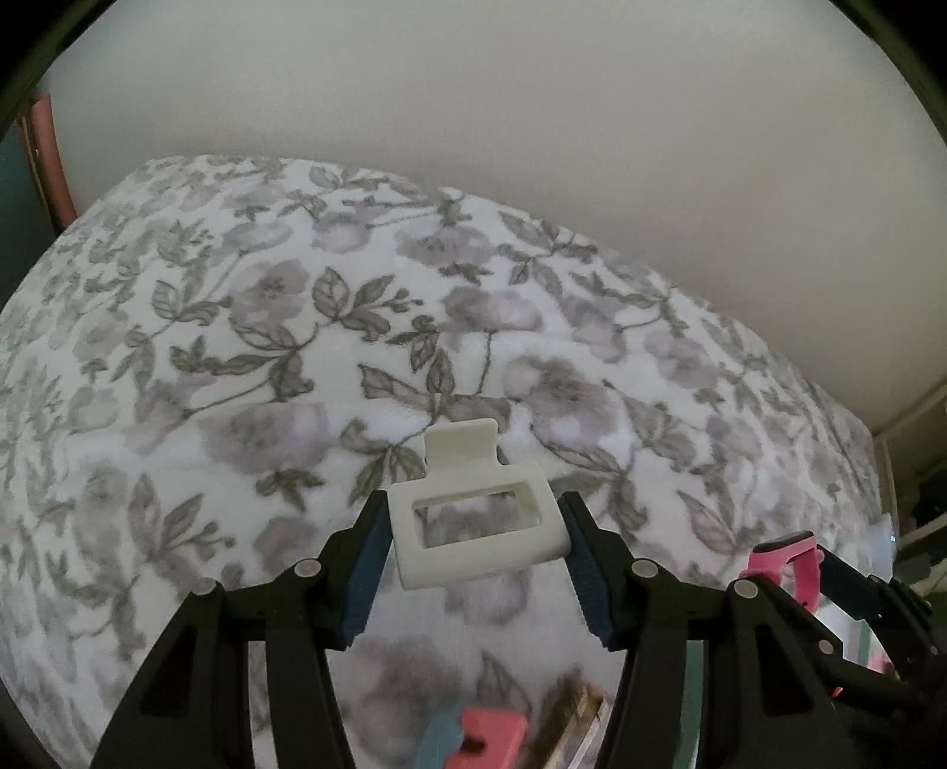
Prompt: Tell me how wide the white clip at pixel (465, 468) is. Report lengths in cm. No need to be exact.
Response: It's about 5 cm across.

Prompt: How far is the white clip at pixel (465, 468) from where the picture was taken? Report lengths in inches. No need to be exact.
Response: Depth: 5 in.

